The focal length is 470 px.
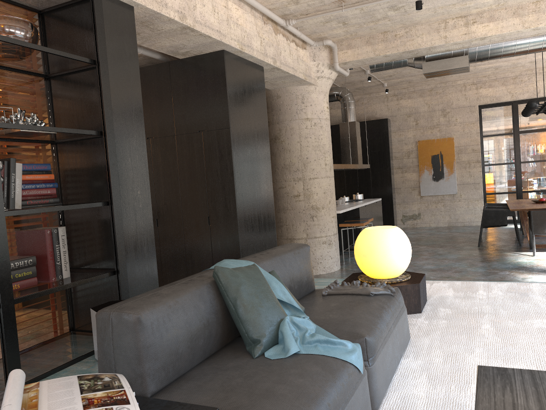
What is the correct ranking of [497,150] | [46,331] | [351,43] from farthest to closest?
1. [497,150]
2. [351,43]
3. [46,331]

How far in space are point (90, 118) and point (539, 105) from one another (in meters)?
8.01

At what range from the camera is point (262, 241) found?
5759 millimetres

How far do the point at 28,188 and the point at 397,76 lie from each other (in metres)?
9.58

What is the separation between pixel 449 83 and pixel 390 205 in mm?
3540

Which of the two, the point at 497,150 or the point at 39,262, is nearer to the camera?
the point at 39,262

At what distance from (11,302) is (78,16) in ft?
7.05

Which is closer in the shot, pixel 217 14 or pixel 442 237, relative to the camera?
pixel 217 14

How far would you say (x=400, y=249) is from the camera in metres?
3.68

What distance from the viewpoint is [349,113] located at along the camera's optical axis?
10843 mm

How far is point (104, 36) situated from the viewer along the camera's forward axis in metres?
3.45

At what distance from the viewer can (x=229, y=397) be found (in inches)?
62.8

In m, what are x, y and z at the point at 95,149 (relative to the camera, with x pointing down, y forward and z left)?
(-0.42, 3.58, 1.35)

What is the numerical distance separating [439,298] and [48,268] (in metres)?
3.04

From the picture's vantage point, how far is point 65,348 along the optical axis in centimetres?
338

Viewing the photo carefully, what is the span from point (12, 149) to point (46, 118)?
40 centimetres

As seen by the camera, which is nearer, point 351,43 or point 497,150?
point 351,43

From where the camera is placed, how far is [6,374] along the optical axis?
8.75ft

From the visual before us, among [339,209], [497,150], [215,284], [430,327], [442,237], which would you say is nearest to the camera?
[215,284]

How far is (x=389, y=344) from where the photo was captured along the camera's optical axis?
8.18 ft

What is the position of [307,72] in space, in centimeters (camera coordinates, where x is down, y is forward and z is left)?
(-200, 715, -53)

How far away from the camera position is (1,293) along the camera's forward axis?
2635 millimetres

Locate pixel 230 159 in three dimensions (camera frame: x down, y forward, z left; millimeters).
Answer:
(-496, 5205, 472)
